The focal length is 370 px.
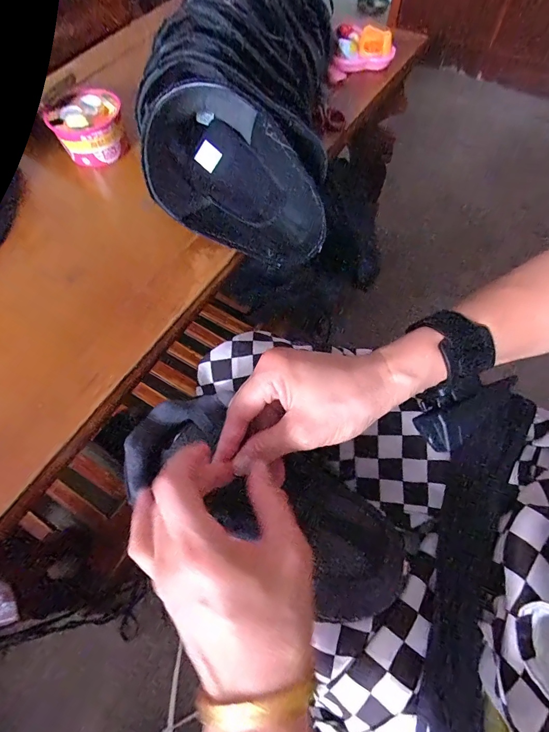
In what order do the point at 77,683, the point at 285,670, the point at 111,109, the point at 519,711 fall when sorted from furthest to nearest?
the point at 77,683 → the point at 111,109 → the point at 519,711 → the point at 285,670

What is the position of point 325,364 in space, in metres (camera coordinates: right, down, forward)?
(0.034, -0.001, 0.243)

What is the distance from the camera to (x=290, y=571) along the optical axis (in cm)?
19.2

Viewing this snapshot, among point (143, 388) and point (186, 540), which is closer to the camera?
point (186, 540)

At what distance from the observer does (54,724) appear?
0.591 metres

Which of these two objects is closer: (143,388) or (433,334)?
(433,334)

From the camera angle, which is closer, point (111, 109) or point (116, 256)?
point (116, 256)

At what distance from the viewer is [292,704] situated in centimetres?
17.0

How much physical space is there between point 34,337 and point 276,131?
357mm

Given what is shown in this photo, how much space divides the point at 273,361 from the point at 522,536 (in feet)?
0.670

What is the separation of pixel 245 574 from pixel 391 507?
0.204 meters

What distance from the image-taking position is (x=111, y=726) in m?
0.607

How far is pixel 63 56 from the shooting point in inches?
52.73

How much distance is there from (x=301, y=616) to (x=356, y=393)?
0.126 m

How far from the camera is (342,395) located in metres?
0.234

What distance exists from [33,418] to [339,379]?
333 mm

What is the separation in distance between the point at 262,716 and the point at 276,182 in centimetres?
48.3

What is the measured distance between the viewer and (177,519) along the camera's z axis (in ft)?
0.606

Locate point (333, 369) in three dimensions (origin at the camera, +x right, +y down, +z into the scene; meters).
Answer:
(0.039, 0.002, 0.241)

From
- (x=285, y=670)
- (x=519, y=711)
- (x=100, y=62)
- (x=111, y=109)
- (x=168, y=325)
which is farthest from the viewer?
(x=100, y=62)

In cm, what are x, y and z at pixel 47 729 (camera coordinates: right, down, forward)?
(-36.2, 57.8, 58.8)

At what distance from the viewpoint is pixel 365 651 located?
26.2 centimetres

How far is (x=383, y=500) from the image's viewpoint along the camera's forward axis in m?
0.344
